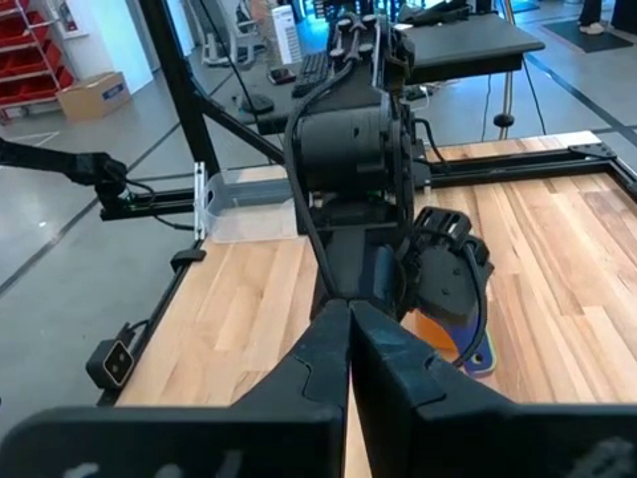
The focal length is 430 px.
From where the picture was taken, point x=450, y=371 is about 7 cm away.
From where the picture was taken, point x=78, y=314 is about 209 cm away.
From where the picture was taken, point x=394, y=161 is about 29 cm away.
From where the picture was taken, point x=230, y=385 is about 51 cm away.
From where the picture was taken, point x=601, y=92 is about 356 cm away.
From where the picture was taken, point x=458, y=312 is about 35 cm away.
